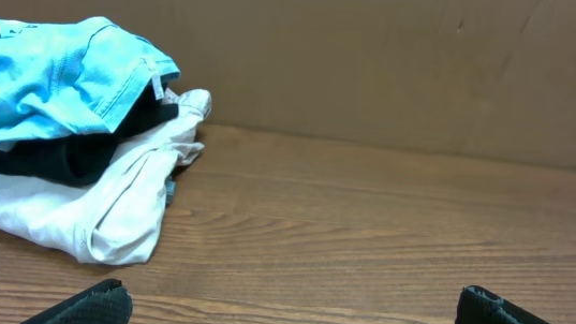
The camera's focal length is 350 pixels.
left or right to line up w/ the light blue printed garment at [50, 79]?
left
The black garment at [68, 160] sideways from the fingers: how far? Use inches.
7.7 inches left
Is the gripper to the left of the fabric at [96, 221] in the image?
no
What vertical offset, in the gripper frame, lies between the light blue printed garment at [50, 79] and the gripper's approach axis? Use inches.
0.7 inches up
I want to know how far the fabric at [96, 221] is from the camera. Use inches.
approx. 11.9 inches
how far ahead of the gripper tips is the black garment at [68, 160] along its axis
Use inches.
approx. 8.0 inches
